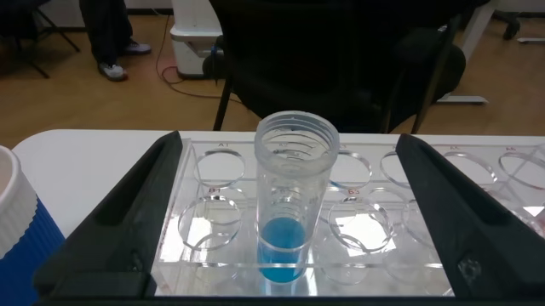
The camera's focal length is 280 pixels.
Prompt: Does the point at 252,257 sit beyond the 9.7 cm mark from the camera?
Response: yes

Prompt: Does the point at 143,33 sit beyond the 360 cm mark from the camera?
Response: no

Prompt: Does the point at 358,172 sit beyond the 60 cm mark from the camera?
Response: no

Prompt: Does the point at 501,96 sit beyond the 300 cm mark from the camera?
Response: no

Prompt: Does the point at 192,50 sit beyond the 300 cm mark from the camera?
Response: no

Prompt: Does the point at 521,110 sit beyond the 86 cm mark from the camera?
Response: yes

